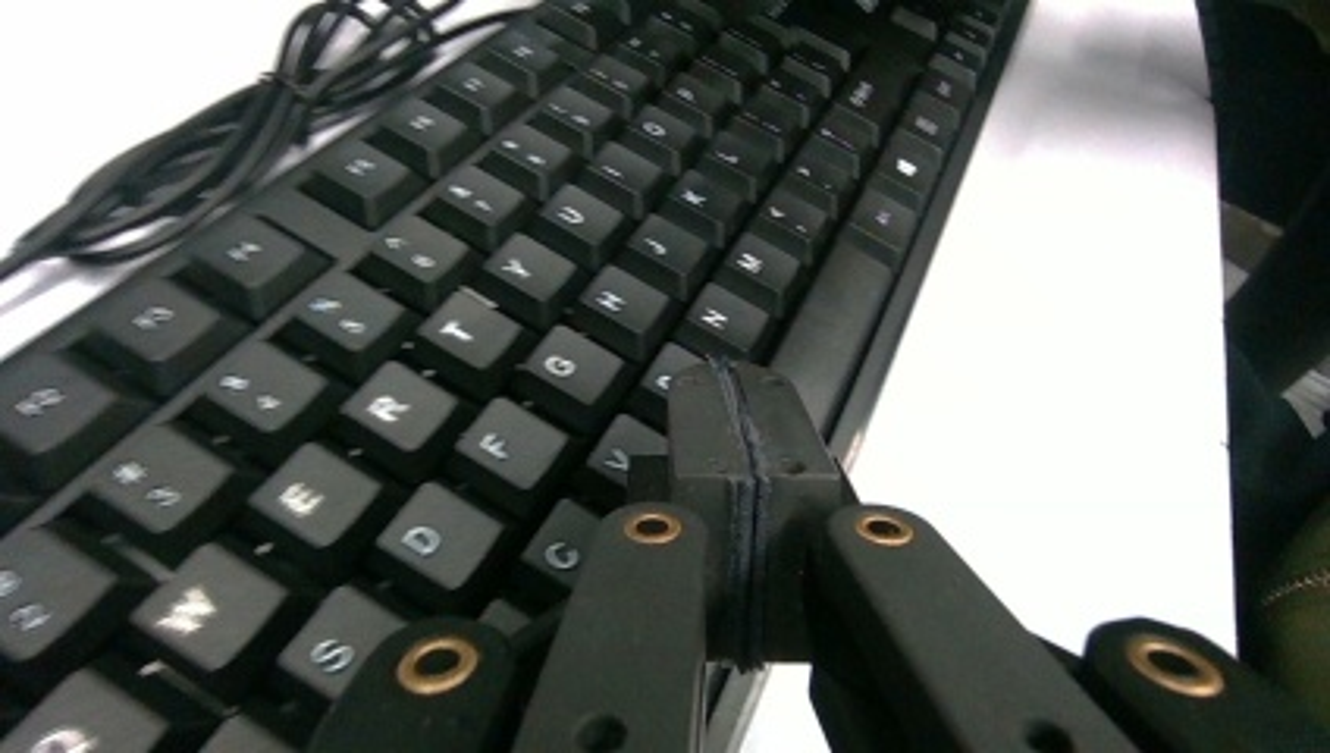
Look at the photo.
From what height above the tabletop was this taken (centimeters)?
12 cm

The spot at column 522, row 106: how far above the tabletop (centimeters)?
2 cm

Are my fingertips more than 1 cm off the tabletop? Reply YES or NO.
YES

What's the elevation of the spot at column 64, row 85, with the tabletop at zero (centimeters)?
0 cm

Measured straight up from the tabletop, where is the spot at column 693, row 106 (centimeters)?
2 cm

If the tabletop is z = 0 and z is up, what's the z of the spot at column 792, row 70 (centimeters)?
2 cm

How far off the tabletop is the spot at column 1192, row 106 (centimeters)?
0 cm

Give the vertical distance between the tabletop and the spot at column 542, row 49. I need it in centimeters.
2 cm

